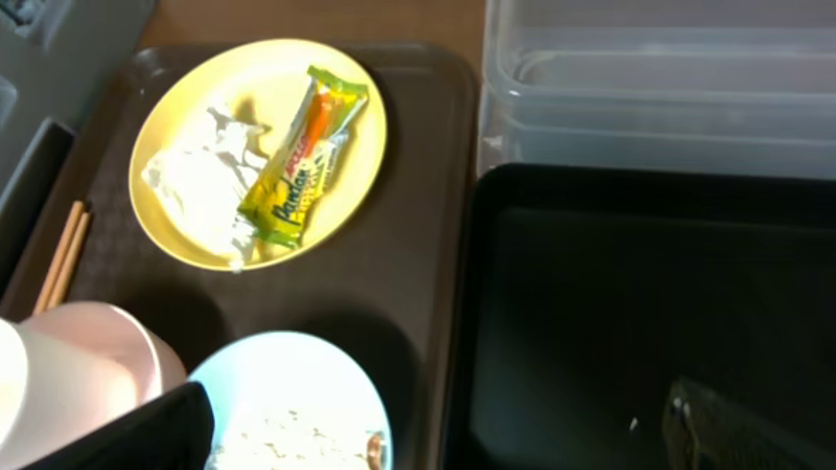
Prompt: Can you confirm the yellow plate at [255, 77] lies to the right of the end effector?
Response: No

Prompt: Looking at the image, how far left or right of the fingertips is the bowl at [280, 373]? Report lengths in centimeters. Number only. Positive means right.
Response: -8.4

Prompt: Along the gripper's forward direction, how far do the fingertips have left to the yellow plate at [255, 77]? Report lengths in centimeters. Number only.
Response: 30.4

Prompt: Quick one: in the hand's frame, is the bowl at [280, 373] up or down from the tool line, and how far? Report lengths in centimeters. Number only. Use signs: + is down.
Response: 9.7

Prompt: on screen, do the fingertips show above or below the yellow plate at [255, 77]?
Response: Below

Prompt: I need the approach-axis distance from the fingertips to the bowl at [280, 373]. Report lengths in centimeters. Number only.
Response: 13.4

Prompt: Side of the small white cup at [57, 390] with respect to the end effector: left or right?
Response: left

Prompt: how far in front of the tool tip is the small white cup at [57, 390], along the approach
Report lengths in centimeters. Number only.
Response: 9.7

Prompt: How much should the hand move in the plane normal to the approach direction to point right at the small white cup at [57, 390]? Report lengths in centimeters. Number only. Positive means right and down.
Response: (-17.8, 7.8)

